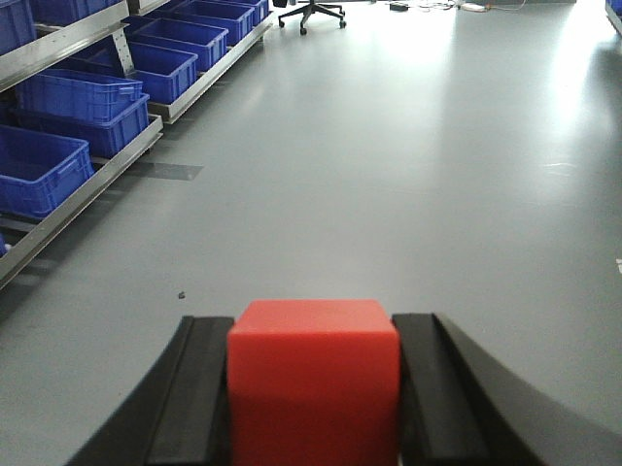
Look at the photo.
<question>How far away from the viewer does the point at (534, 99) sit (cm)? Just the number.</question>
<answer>247.7</answer>
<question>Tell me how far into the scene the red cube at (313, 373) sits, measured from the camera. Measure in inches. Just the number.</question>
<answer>3.7</answer>
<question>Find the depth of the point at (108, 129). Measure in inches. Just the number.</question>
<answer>74.8</answer>
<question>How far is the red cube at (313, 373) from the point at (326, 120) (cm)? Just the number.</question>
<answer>249.0</answer>
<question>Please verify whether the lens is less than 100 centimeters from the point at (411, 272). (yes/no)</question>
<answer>No.</answer>
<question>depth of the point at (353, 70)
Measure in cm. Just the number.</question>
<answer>302.7</answer>
